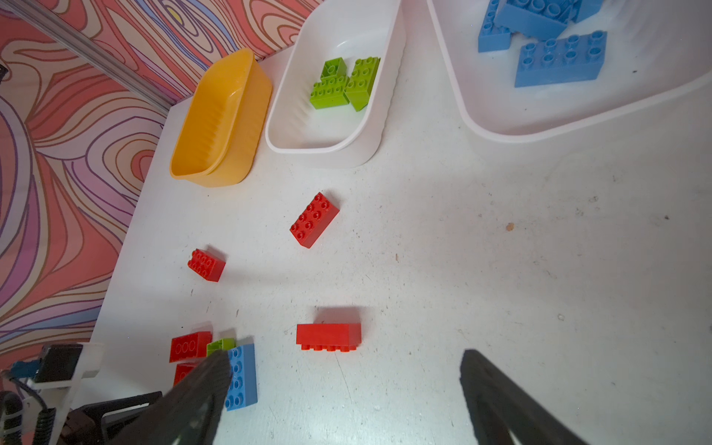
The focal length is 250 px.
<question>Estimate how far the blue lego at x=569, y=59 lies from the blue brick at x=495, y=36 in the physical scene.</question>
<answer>The distance is about 8.0 cm.</answer>
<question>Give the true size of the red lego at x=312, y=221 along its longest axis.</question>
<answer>Looks like 6.3 cm.</answer>
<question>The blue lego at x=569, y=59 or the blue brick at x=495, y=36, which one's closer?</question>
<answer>The blue lego is nearer the lens.</answer>
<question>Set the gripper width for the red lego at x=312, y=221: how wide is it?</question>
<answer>My estimate is 3.6 cm.</answer>
